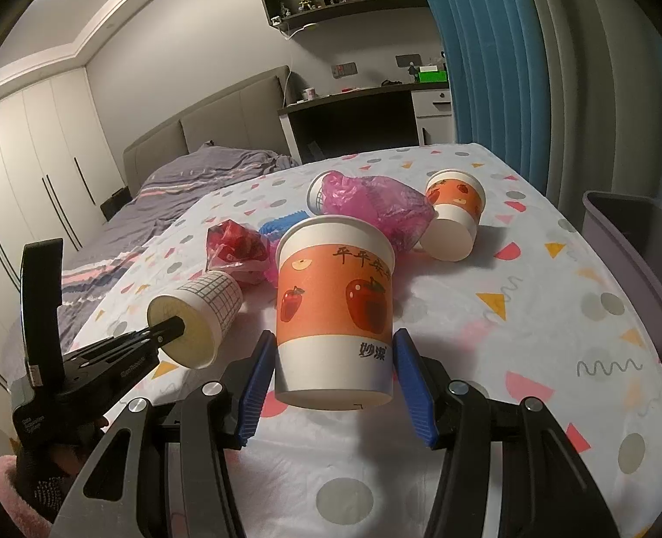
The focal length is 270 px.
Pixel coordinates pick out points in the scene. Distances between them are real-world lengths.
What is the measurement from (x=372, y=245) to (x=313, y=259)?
30 millimetres

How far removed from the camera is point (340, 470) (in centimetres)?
12.5

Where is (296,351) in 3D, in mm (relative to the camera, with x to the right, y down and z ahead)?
(-13, 32, 100)

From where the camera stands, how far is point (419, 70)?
1261 millimetres

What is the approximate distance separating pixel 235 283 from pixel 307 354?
0.16 m

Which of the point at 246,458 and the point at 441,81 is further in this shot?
the point at 441,81

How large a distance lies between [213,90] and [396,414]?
7.619 ft

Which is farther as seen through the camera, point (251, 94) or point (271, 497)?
point (251, 94)

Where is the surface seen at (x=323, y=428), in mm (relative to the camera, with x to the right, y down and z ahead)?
(-5, 102, 151)

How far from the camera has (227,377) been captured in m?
0.08

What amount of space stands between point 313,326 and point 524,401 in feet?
0.27

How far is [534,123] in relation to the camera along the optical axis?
40.6cm

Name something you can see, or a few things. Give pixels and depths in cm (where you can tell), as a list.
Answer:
- orange apple-print cup (336, 310): 10.5 cm
- grey bin (631, 240)

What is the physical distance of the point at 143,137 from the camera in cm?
180.0

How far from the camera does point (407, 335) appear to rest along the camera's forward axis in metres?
0.11

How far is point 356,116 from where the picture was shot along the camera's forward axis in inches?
55.61

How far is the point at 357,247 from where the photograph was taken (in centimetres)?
12.3

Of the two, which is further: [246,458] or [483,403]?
[246,458]
